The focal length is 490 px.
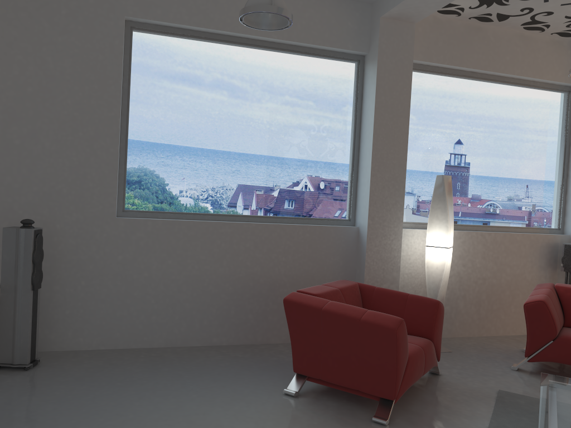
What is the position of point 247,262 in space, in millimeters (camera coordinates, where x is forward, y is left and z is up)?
(4834, 368, -477)

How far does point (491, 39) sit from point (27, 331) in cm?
544

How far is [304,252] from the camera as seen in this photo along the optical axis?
5.00 m

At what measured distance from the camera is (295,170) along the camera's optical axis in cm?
507

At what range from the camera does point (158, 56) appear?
463 cm

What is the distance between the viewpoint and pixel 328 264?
5.08m

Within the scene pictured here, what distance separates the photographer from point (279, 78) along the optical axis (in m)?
4.97

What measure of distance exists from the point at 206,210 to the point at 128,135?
1.00 m

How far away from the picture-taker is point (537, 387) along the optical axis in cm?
412

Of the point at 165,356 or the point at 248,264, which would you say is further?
the point at 248,264

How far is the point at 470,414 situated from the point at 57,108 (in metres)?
4.10

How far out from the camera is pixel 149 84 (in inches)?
182

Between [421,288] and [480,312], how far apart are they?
84 cm

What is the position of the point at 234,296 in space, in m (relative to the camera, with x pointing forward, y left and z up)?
(4.81, 0.50, -0.80)

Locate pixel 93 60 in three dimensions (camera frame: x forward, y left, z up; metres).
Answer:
(4.35, 1.68, 1.35)

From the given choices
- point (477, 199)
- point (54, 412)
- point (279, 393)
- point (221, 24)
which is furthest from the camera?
point (477, 199)

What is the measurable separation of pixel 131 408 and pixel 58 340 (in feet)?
4.80

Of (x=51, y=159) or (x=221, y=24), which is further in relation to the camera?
(x=221, y=24)

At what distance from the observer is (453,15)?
526 cm

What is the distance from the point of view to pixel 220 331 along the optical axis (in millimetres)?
4787

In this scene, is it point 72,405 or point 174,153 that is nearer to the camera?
point 72,405

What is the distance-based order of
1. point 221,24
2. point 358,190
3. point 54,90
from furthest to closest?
point 358,190, point 221,24, point 54,90

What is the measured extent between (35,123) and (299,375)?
3.05 metres
